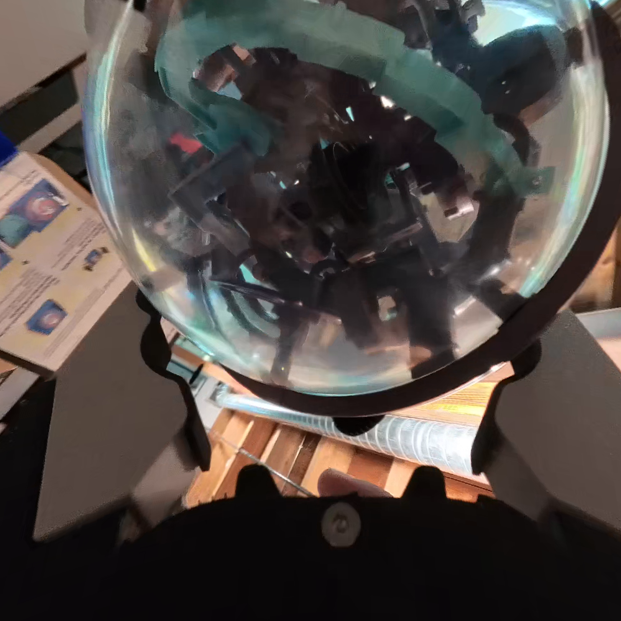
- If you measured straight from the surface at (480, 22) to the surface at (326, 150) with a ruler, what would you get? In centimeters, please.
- 4.1 centimetres
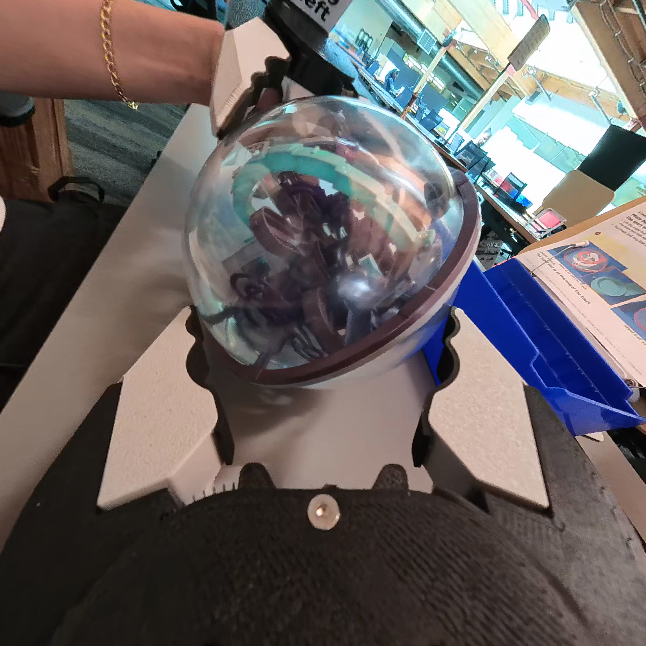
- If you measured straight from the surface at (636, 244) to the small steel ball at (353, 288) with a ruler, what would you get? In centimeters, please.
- 53.6 centimetres
